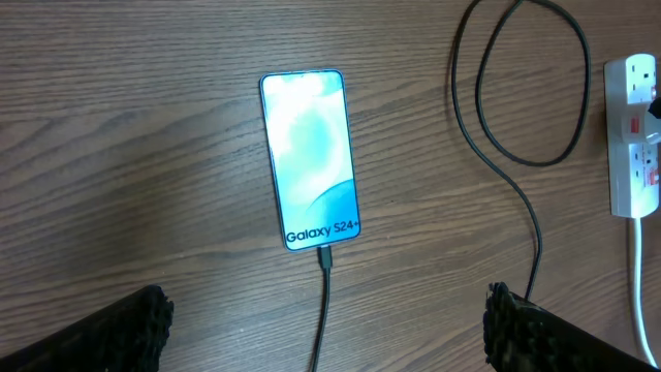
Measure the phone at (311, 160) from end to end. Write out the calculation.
Physical size ≈ 15.6 cm
Endpoints: (300, 73), (323, 244)
Apparent size = √((323 - 300)² + (244 - 73)²) = 173 px
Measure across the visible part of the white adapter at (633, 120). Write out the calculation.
Physical size ≈ 20.5 cm
Endpoints: (630, 56), (638, 217)
Apparent size = √((638 - 630)² + (217 - 56)²) = 161 px
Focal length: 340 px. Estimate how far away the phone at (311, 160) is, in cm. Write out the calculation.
Depth = focal length × physical size / apparent size = 340 × 15.6 / 173 = 30.7 cm
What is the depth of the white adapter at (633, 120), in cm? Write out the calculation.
Depth = focal length × physical size / apparent size = 340 × 20.5 / 161 = 43.3 cm
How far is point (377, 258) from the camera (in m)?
0.345
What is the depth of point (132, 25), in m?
0.257
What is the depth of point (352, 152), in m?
0.324
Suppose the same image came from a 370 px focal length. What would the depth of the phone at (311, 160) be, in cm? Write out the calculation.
Depth = focal length × physical size / apparent size = 370 × 15.6 / 173 = 33.4 cm
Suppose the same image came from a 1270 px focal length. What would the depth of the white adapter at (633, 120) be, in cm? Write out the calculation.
Depth = focal length × physical size / apparent size = 1270 × 20.5 / 161 = 161.7 cm
